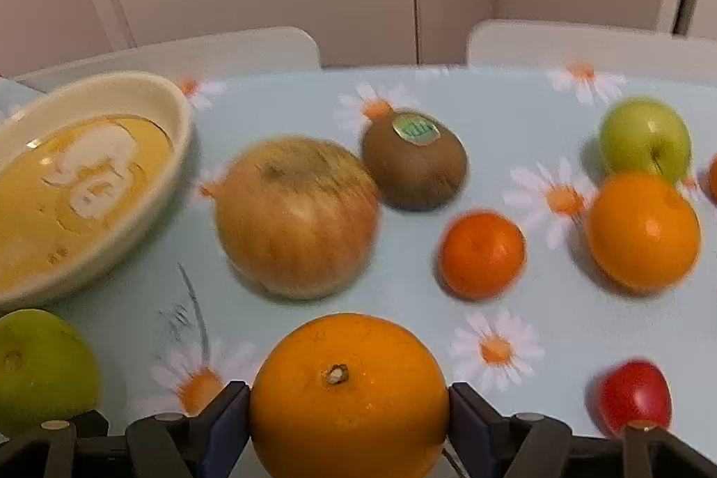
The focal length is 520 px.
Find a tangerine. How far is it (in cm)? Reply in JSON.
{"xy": [482, 253], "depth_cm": 21.5}
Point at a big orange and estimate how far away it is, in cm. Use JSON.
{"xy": [347, 405], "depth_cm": 11.8}
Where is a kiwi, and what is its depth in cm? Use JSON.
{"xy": [416, 162], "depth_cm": 24.6}
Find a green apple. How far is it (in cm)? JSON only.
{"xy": [33, 367], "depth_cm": 16.0}
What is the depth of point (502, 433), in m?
0.10
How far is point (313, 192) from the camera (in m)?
0.20
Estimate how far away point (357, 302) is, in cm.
24.0
